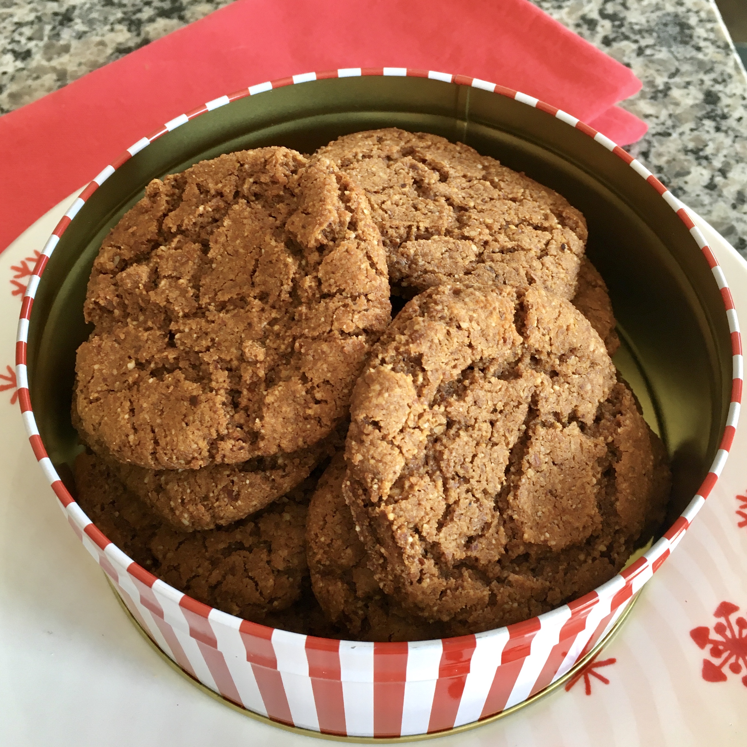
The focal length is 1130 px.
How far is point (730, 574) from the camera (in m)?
0.296
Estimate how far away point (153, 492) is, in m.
0.278
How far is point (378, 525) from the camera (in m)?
0.253
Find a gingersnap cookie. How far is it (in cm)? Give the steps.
Pixel: (492, 456)
Edge pixels: (480, 629), (504, 288)
Size in pixels = sqrt((504 - 480)^2 + (629 - 288)^2) = 342 px
Physical size ≈ 7.9 cm
Depth = focal length * physical size / size in pixels = 1130 * 7.9 / 342 = 26.1 cm
